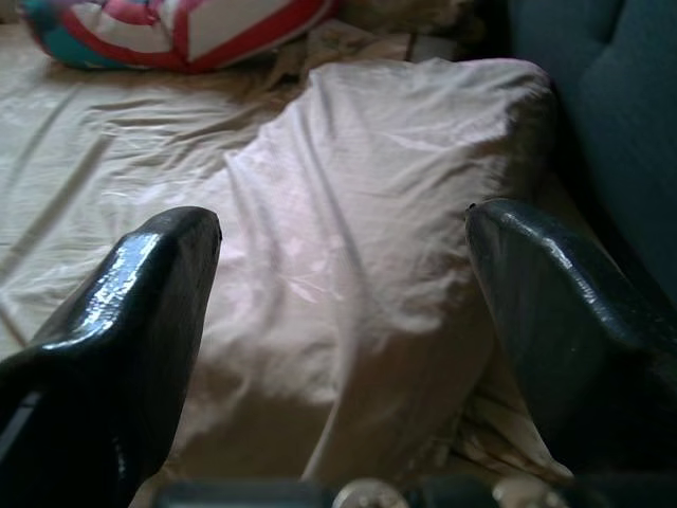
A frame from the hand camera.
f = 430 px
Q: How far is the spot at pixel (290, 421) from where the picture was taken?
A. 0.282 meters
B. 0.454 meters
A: A.
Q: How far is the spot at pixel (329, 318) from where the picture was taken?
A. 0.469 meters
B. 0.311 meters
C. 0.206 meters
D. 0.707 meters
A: B.
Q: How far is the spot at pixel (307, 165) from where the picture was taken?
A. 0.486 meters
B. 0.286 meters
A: A.
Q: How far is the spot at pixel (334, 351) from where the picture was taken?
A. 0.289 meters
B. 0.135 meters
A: A.
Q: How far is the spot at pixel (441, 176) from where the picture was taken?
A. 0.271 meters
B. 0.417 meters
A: B.
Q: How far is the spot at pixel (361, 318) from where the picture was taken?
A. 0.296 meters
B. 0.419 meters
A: A.
